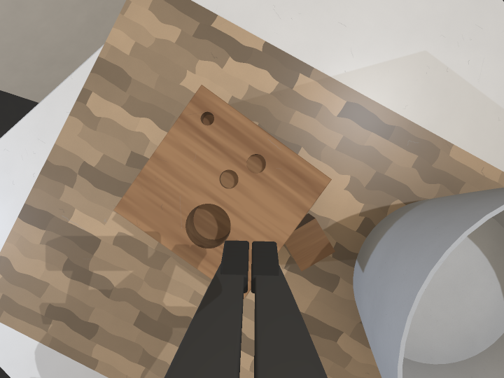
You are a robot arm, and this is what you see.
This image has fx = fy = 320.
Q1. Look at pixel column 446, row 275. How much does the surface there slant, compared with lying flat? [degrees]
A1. About 0 degrees.

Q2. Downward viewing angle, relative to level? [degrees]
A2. About 87 degrees.

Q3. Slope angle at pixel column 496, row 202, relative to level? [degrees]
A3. About 84 degrees.

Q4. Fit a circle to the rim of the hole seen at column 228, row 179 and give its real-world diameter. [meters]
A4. About 0.013 meters.

